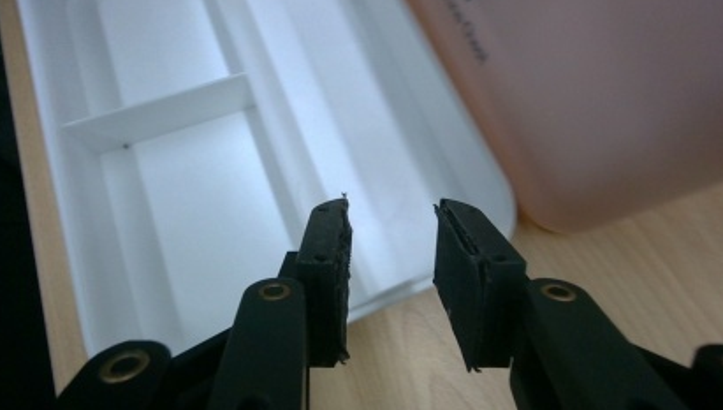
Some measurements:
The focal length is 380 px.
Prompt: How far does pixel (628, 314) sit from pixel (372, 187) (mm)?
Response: Roughly 124 millimeters.

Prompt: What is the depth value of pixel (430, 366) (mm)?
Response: Roughly 151 millimeters.

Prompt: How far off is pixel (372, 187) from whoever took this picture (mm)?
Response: Roughly 174 millimeters.

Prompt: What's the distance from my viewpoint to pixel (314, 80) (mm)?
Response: Roughly 190 millimeters.

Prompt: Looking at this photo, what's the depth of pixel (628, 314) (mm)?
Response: Roughly 164 millimeters.

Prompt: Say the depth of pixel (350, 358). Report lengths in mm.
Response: Roughly 151 millimeters.

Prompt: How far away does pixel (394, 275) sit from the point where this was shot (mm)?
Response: Roughly 162 millimeters.

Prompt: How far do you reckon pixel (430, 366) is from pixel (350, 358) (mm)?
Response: Roughly 32 millimeters.

